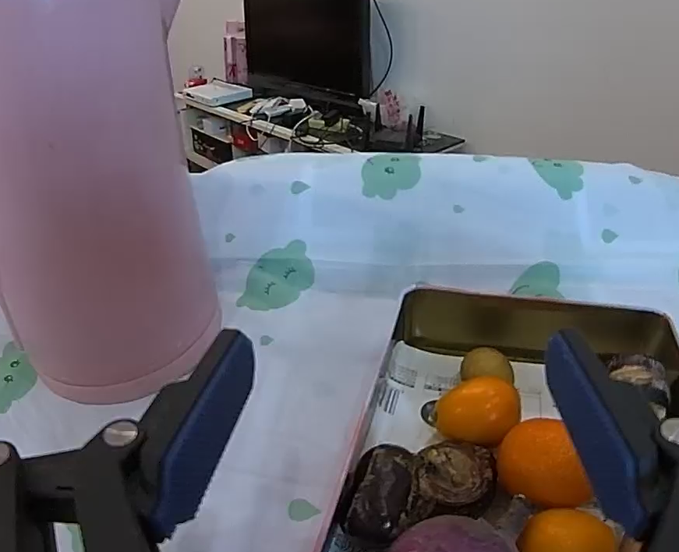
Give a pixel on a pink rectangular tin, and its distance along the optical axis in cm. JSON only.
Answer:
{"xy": [528, 302], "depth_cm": 23.7}

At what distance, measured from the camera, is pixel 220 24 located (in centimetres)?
234.2

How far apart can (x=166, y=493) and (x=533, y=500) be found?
0.481 ft

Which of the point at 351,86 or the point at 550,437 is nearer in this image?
the point at 550,437

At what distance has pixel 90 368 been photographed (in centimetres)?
22.8

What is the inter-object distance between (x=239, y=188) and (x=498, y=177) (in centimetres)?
19.6

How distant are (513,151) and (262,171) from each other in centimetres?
128.4

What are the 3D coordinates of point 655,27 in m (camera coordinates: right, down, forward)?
(0.838, -0.648, 0.937)

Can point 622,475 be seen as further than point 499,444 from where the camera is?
No

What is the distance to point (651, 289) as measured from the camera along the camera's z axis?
0.297 meters

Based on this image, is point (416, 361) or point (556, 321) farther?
point (416, 361)

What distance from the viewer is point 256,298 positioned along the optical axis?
0.315 metres

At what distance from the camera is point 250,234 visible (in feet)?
1.121

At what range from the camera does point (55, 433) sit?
0.219 m

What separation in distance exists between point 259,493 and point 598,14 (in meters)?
1.394

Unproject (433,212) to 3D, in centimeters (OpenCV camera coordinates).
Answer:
(6.7, -4.5, 33.4)

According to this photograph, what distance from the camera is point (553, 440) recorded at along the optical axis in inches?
6.61

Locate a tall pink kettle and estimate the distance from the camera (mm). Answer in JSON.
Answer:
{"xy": [75, 177], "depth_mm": 185}

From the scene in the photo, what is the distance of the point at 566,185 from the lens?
0.329m
